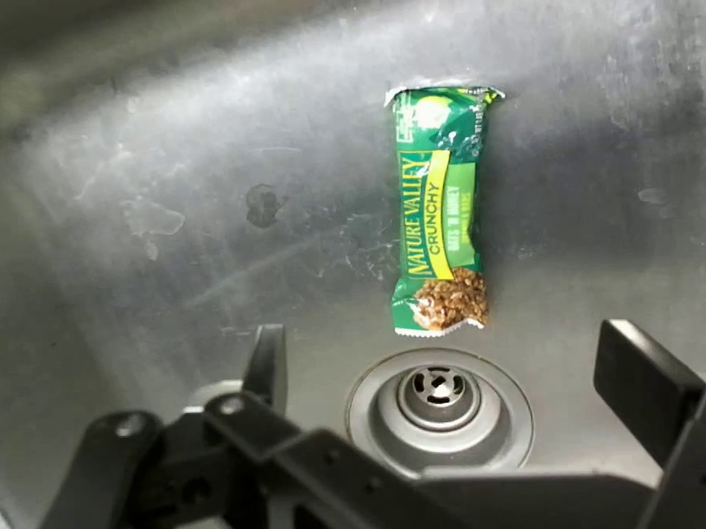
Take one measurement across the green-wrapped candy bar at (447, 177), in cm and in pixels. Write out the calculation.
Real size ≈ 12.5 cm
Endpoints: (446, 332), (448, 87)
Apparent size = √((448 − 446)² + (332 − 87)²) = 245 px
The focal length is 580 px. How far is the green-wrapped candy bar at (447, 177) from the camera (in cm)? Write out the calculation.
Distance from the camera = focal length × real size ÷ apparent size = 580 × 12.5 ÷ 245 = 29.6 cm
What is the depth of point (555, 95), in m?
0.27
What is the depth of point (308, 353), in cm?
35.1
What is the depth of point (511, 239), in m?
0.30
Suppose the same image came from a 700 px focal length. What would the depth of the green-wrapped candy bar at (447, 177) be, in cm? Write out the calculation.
Distance from the camera = focal length × real size ÷ apparent size = 700 × 12.5 ÷ 245 = 35.7 cm
